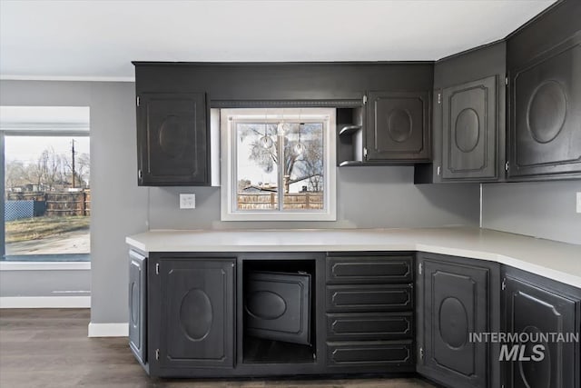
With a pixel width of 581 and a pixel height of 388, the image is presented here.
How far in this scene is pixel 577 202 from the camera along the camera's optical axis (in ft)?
6.44

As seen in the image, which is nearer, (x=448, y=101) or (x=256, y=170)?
(x=448, y=101)

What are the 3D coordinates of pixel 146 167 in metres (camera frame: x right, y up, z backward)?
(-1.06, 0.19, -2.47)

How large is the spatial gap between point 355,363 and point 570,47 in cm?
209

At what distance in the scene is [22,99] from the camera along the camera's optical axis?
283 cm

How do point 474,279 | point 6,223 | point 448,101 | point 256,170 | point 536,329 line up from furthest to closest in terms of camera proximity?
1. point 6,223
2. point 256,170
3. point 448,101
4. point 474,279
5. point 536,329

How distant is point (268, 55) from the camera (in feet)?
7.79

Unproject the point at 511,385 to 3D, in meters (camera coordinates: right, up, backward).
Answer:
(1.15, -0.99, -1.75)

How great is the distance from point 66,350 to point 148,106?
1963mm

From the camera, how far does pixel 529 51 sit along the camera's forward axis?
1915 mm

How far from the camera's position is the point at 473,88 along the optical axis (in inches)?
89.1

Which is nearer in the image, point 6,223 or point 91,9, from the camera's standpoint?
point 91,9

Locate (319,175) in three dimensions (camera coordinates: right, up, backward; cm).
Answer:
(25, 16, -297)

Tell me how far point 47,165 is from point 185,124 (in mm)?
2134

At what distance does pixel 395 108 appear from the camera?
2.47 metres

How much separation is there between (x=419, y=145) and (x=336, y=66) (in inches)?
33.4

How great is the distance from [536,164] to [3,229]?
189 inches

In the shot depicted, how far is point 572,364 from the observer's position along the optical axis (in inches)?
53.7

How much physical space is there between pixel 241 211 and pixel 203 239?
64 centimetres

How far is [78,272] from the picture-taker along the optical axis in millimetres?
3535

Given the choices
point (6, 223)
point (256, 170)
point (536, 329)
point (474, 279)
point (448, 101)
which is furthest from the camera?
point (6, 223)

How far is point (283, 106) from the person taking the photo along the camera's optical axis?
2521 millimetres

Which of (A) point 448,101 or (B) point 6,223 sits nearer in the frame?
(A) point 448,101
